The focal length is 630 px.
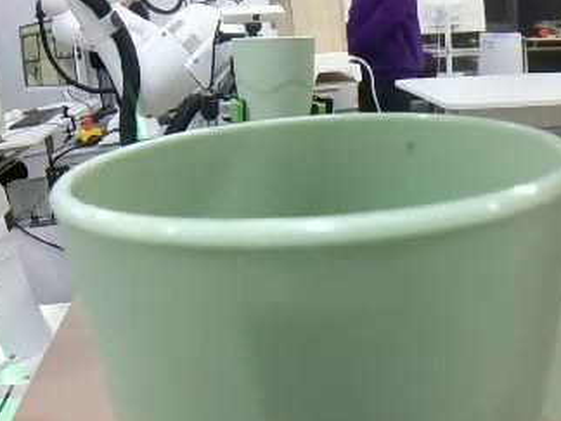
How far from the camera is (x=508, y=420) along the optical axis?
0.077 metres

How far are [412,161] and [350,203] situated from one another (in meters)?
0.015

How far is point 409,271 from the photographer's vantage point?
6.2 centimetres

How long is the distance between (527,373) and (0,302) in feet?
2.782

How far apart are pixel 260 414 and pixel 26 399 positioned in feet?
1.676

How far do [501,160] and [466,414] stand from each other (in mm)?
49

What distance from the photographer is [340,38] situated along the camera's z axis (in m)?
2.361

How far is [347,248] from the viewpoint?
0.061 meters

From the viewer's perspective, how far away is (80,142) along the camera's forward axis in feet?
7.844

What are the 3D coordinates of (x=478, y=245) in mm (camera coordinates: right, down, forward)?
(21, 4, 63)

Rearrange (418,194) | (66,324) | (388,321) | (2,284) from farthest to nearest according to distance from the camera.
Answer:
(2,284) → (66,324) → (418,194) → (388,321)

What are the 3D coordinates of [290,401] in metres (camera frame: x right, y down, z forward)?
(0.001, 0.022, 0.068)

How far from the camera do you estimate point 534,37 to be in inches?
253.46

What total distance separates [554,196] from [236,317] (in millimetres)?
40

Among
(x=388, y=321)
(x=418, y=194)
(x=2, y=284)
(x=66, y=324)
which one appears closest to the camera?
(x=388, y=321)

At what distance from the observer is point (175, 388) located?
72 millimetres

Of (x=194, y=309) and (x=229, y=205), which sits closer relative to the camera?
(x=194, y=309)

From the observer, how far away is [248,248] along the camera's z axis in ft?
0.203

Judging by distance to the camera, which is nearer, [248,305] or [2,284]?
[248,305]

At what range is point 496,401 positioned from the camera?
73 mm

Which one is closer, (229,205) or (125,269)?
(125,269)

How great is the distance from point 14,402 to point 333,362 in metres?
0.802

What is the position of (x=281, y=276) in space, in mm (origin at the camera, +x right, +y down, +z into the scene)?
(0, 7, 62)
